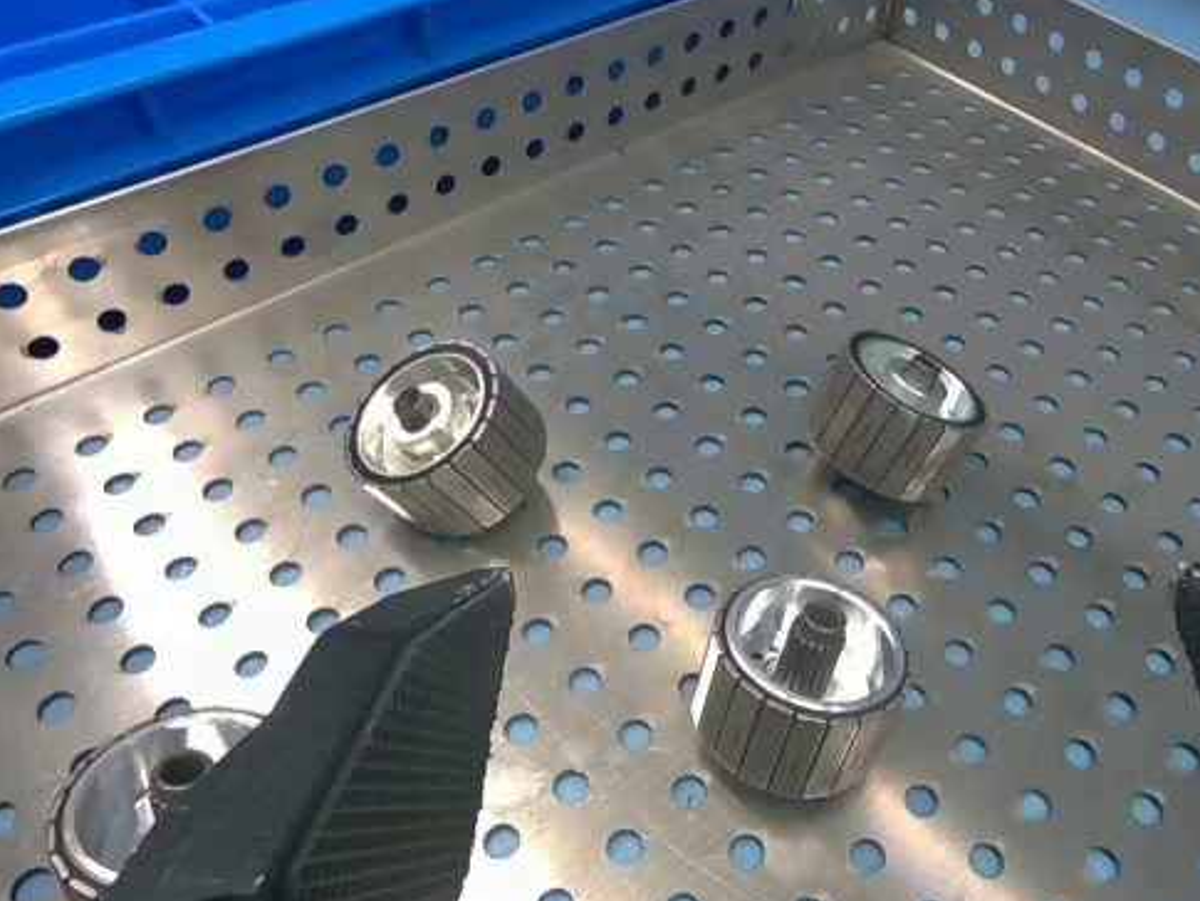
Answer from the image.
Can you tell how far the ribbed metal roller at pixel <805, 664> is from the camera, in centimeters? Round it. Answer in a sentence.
The depth of the ribbed metal roller at pixel <805, 664> is 17 centimeters.
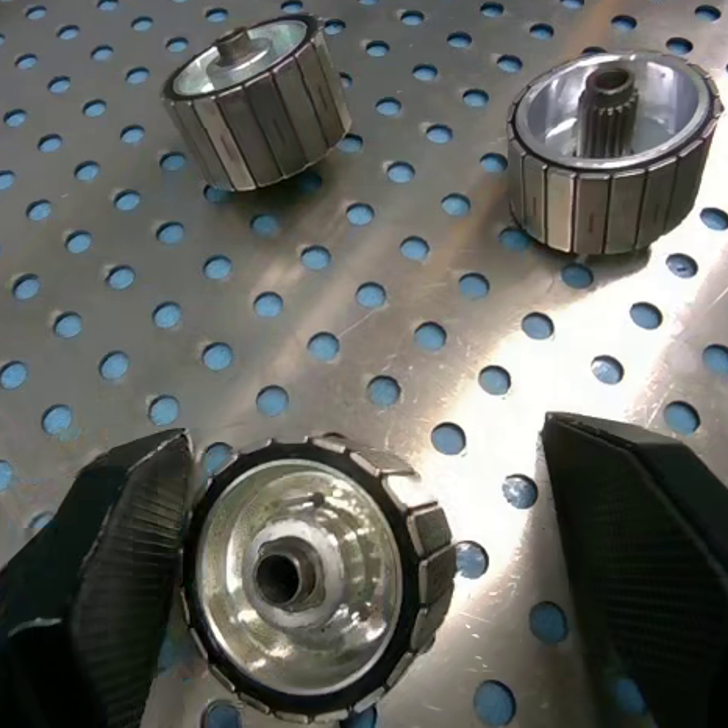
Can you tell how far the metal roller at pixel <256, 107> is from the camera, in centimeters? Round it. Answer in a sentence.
The depth of the metal roller at pixel <256, 107> is 12 centimeters.
